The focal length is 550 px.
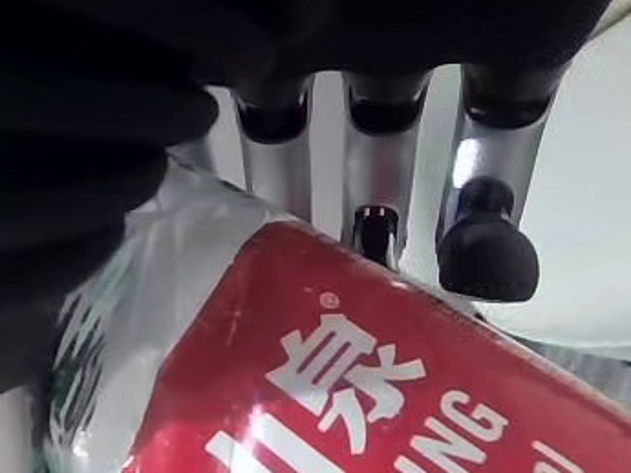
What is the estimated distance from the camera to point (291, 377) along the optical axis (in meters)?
0.072

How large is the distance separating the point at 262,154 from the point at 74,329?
0.063 m

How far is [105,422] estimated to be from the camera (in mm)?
74

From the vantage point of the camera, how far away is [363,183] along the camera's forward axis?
134 millimetres

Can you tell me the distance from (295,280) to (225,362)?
0.052 ft

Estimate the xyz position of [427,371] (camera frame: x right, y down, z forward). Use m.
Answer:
(0.015, 0.018, 0.073)

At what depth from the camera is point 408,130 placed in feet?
0.417

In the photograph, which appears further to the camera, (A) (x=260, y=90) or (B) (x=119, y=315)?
(A) (x=260, y=90)

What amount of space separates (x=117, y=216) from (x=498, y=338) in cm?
5.6

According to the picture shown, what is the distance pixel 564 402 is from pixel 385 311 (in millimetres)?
28

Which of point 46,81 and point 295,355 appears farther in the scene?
point 295,355

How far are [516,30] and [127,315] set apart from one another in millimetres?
63

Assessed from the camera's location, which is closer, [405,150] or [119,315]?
[119,315]

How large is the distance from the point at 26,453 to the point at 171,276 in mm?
33

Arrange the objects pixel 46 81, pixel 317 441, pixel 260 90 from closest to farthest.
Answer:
pixel 46 81, pixel 317 441, pixel 260 90

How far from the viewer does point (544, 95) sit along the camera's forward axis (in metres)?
0.106

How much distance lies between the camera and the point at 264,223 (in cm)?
8.9

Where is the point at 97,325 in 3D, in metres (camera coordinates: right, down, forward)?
(-0.033, 0.013, 0.080)

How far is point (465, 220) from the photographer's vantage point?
0.394 ft

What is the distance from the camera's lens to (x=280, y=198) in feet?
0.452

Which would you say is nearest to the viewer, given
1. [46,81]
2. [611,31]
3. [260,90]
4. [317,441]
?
[46,81]

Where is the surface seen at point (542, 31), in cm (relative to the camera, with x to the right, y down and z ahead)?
(2.7, -2.4, 7.2)

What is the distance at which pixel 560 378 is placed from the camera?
0.079 meters
